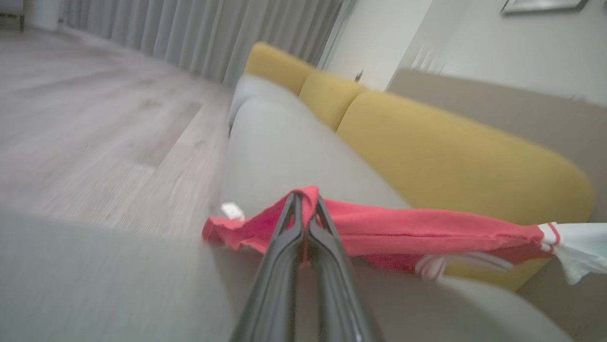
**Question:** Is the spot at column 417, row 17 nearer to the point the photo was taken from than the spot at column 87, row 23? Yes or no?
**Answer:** yes

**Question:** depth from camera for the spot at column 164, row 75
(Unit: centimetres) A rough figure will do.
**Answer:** 227

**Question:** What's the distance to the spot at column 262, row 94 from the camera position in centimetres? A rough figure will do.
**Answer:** 143

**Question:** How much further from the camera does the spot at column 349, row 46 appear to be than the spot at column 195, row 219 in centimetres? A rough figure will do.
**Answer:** 169

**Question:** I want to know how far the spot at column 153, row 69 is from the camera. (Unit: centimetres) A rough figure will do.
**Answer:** 227

